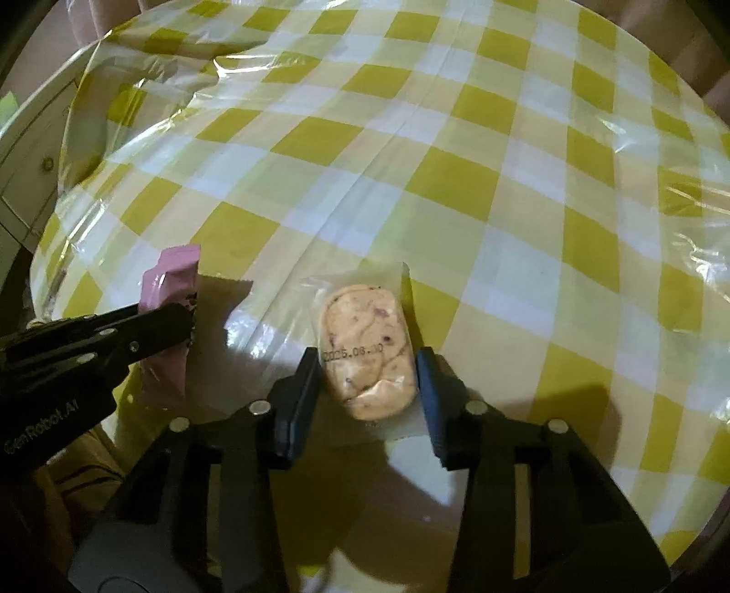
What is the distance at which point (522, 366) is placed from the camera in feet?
0.407

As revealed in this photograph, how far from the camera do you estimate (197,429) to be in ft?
0.214

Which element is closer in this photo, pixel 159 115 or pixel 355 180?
pixel 355 180

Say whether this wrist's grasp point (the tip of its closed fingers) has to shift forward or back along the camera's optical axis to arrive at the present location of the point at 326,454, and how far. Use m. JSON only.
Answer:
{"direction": "back", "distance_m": 0.020}

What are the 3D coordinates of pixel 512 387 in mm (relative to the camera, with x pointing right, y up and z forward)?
(71, -51, 120)

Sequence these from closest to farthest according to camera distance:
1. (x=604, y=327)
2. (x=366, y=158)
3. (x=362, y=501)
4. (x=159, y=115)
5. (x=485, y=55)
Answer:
(x=362, y=501) → (x=604, y=327) → (x=366, y=158) → (x=485, y=55) → (x=159, y=115)

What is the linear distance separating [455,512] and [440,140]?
0.243 m

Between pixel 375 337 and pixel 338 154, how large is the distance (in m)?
0.142

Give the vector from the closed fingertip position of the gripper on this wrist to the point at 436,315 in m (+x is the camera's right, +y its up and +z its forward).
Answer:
(0.033, 0.021, 0.008)

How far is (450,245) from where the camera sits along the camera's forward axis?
0.507ft

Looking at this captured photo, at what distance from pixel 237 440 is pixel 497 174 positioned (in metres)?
0.215

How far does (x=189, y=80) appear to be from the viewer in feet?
0.809

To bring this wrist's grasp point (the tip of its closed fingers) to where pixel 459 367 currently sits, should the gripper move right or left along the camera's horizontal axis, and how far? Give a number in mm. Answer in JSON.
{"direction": "right", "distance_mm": 42}

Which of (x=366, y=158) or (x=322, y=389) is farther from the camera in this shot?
(x=366, y=158)

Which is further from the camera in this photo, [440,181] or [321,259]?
[440,181]

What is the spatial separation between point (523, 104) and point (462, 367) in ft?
0.835

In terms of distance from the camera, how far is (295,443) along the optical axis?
0.229 feet

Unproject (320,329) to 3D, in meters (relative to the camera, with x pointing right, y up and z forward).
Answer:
(-0.021, -0.019, 0.121)

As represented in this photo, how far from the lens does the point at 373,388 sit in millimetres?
105

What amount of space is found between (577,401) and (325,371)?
134 mm

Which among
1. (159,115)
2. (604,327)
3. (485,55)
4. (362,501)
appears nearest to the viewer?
(362,501)

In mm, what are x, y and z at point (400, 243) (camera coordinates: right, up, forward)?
(17, 23, 155)

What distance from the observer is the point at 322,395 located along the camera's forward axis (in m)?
0.120

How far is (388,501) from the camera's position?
9.9 cm

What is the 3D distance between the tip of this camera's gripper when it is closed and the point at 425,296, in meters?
0.043

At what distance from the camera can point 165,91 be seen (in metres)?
0.237

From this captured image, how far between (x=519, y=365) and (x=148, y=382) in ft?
0.623
